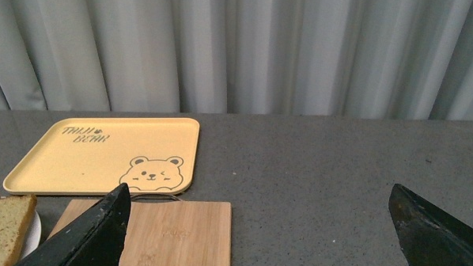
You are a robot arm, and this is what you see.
Looking at the image, how far left or right of the fingertips is the bamboo cutting board seen at (x=175, y=260)? Answer in centimeters. Leave out the unit. Positive means right. -7.2
How far must I push the gripper forward so the fingertips line up with the bamboo cutting board seen at (x=175, y=260)? Answer in centimeters. Leave out the unit. 16.9
In the hand cam, gripper up or down to aim squarely at the bamboo cutting board seen at (x=175, y=260)? down
